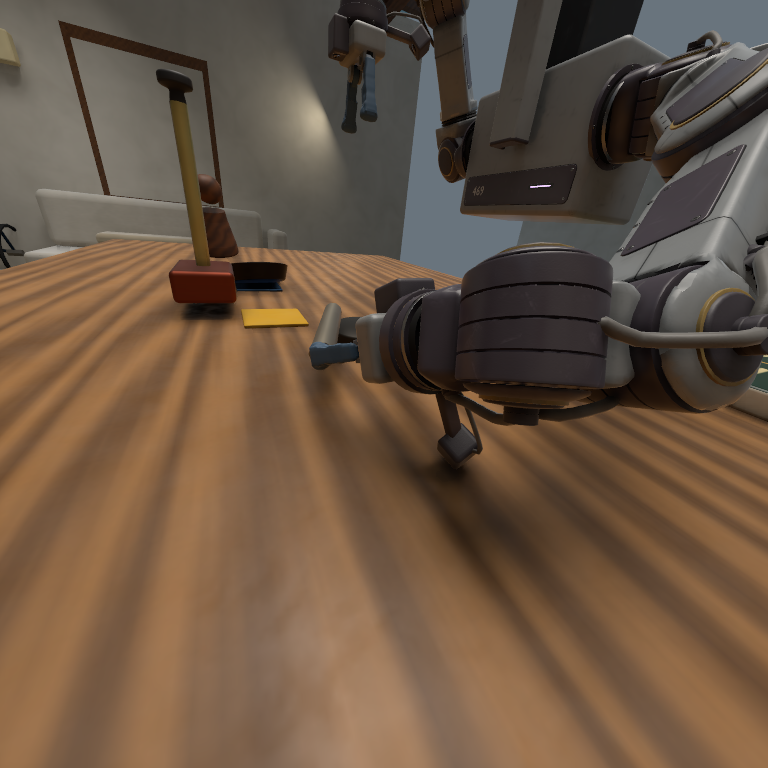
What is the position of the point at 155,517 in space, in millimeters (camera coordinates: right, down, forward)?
(-133, 78, 182)

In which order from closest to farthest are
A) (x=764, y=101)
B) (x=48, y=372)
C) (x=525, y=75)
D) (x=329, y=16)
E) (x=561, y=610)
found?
1. (x=561, y=610)
2. (x=764, y=101)
3. (x=48, y=372)
4. (x=525, y=75)
5. (x=329, y=16)

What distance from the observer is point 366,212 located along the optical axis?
191.59 inches

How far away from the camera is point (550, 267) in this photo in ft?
0.380

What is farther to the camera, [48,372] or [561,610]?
[48,372]

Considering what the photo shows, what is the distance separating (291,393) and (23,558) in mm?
204

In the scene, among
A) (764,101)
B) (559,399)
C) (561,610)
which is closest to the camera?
(559,399)

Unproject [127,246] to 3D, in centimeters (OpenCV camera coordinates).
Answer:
(-99.9, -53.5, 121.8)

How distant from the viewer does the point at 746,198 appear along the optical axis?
0.505 feet

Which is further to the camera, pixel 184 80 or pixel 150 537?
pixel 184 80

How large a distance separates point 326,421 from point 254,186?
496.7cm

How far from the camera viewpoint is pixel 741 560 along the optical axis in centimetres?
19.4

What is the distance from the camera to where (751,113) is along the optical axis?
0.619 ft

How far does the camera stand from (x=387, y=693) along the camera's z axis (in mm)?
123

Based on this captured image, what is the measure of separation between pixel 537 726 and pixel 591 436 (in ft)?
0.815

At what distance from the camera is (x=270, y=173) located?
4152 millimetres

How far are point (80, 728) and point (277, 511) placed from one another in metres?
0.102

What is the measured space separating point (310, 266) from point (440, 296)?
1.149 metres

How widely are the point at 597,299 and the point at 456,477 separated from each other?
15.8 cm

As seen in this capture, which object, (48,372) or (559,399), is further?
(48,372)

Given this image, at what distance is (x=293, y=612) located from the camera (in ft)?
0.476

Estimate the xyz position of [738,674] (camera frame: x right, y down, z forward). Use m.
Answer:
(0.158, 0.130, 0.140)

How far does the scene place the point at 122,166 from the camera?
356.2cm
